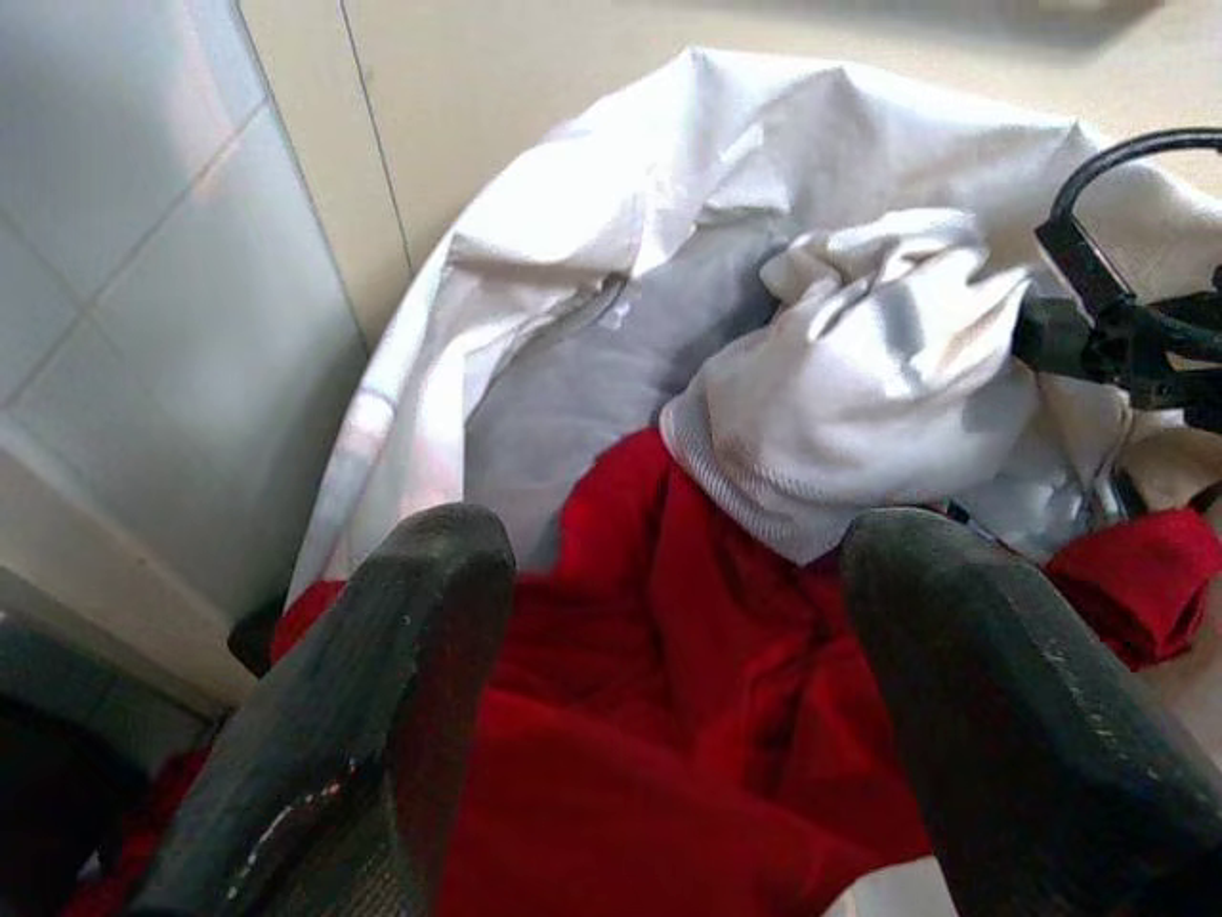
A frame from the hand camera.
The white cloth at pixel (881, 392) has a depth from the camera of 286mm.
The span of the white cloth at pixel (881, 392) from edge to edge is 147mm.
